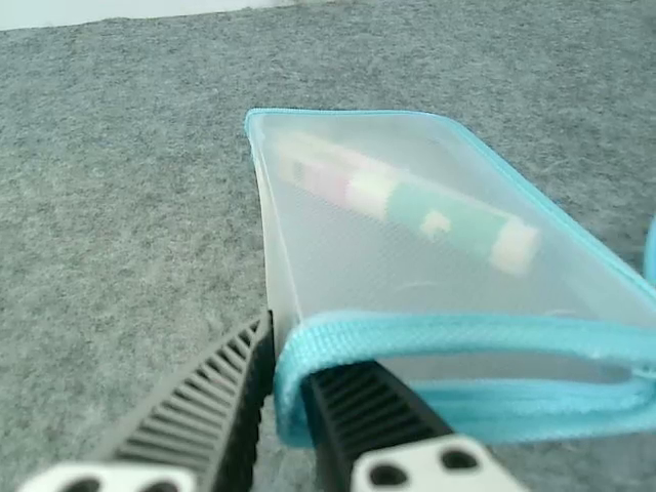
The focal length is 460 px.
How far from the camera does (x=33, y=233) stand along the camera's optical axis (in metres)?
0.26

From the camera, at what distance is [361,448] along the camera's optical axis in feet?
0.27

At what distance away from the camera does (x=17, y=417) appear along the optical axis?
0.20 metres

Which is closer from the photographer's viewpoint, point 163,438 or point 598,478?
point 163,438

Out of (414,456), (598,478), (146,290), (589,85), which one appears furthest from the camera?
(589,85)

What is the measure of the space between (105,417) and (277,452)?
76 millimetres

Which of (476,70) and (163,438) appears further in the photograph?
(476,70)

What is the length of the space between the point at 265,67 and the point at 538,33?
8.73 inches

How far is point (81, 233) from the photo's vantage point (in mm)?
262

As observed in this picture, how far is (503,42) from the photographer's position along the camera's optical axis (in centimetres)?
36.9

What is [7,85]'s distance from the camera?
13.87 inches

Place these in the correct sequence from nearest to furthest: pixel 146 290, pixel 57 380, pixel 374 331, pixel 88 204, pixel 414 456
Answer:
pixel 414 456, pixel 374 331, pixel 57 380, pixel 146 290, pixel 88 204

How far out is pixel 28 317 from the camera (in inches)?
9.06

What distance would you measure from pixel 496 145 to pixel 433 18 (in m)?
0.16

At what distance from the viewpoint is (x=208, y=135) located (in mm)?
310

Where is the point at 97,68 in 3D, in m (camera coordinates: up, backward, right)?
(0.139, -0.363, -0.179)

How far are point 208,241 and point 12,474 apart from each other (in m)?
0.13

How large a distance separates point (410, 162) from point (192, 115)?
0.528 feet

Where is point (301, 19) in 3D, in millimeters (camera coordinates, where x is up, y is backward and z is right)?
(195, -400, -21)

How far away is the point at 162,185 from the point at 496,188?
19.4 centimetres

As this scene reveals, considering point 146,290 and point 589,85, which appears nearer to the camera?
point 146,290

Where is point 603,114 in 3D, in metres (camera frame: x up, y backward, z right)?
(0.089, -0.314, 0.187)

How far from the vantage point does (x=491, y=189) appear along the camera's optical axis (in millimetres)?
247
